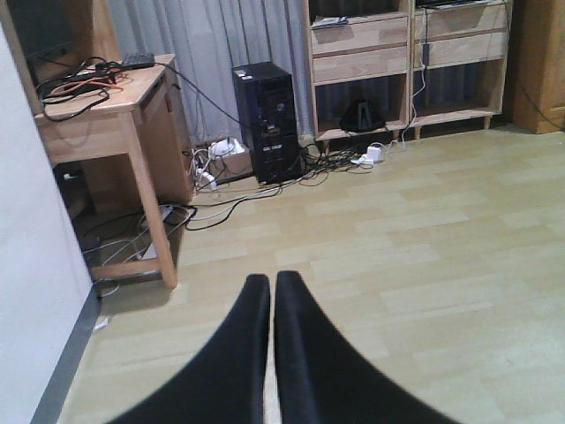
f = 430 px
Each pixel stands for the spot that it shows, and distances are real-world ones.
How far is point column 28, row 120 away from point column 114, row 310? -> 0.74 m
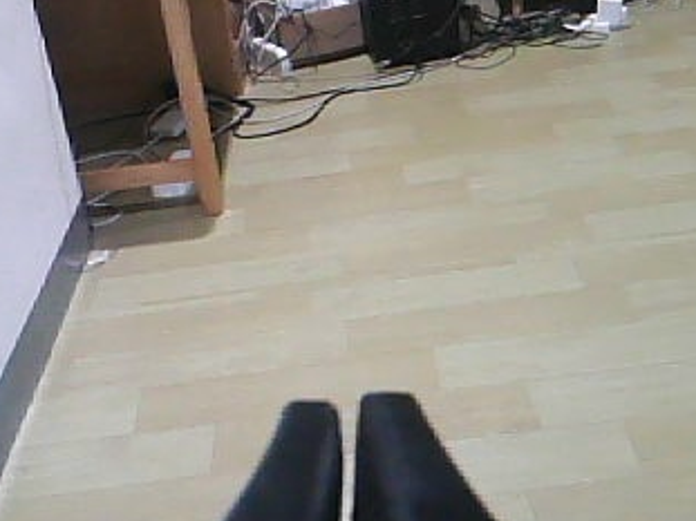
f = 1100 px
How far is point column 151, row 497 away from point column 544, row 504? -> 0.50 m
